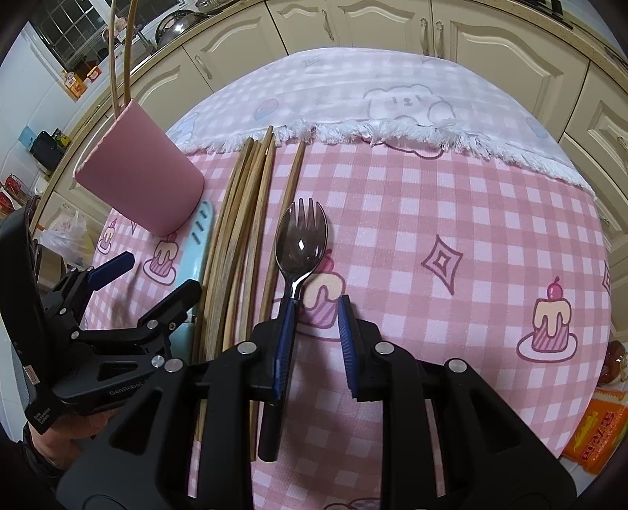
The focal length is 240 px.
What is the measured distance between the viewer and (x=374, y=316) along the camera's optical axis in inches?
4.88

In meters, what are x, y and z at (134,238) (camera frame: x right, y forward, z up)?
(-0.203, 0.215, 0.003)

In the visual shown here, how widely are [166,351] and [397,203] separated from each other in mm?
160

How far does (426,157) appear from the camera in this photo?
6.07 inches

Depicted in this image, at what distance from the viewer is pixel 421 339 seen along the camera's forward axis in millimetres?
111

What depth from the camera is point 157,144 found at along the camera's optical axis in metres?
0.150

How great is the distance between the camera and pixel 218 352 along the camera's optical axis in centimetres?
13.7

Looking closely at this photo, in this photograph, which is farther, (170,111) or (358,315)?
(170,111)

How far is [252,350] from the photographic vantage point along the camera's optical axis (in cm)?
7.5

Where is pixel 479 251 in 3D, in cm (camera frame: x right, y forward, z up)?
(9.6, 11.9, -0.6)

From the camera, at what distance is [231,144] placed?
8.61 inches

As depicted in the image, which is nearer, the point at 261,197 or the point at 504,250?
the point at 504,250

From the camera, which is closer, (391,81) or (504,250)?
(504,250)

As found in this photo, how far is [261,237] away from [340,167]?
0.247ft

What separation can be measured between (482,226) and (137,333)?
209 millimetres

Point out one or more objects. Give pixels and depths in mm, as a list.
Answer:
- checked tablecloth (451,243): 126 mm
- spork (300,243): 147 mm

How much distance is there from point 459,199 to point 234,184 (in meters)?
0.168

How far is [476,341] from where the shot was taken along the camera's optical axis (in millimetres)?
101
